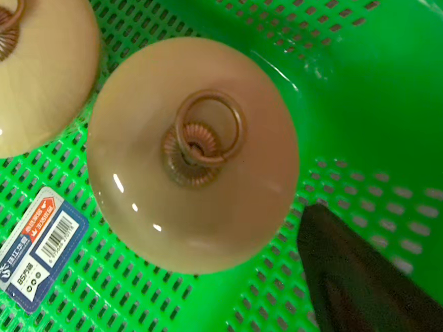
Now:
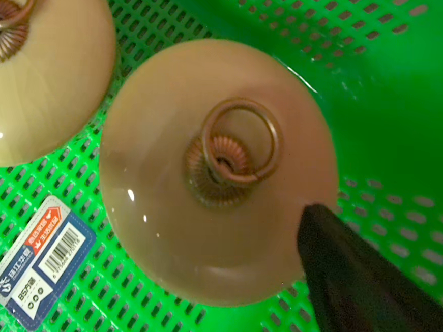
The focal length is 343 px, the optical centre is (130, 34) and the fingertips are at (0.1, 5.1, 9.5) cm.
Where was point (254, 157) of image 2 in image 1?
[222, 140]
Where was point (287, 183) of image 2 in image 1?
[251, 163]
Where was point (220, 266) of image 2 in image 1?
[197, 238]
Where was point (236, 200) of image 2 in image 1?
[207, 179]
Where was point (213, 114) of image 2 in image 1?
[185, 104]
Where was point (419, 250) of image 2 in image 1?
[376, 219]
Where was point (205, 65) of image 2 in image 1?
[184, 61]
